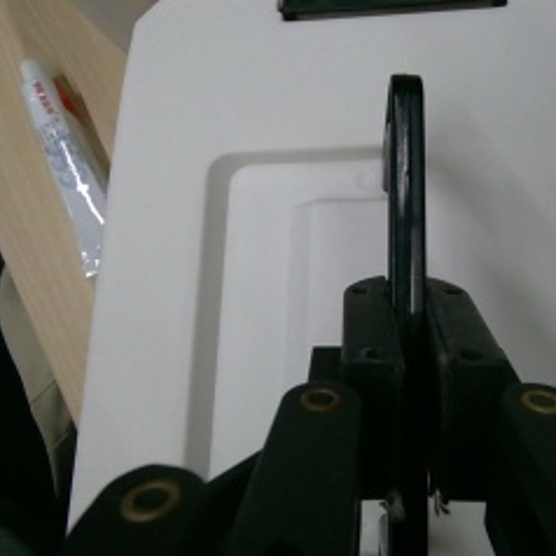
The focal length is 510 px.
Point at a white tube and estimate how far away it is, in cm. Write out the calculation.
Pixel: (73, 167)
Opposite edges: (51, 170), (91, 156)
Size in pixels = √((91 − 51)² + (170 − 156)²) = 42 px
Real size ≈ 2.3 cm
Depth = focal length × real size / size in pixels = 510 × 2.3 / 42 = 27.9 cm
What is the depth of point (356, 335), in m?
0.085
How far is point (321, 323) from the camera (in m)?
0.151
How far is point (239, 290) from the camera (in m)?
0.162
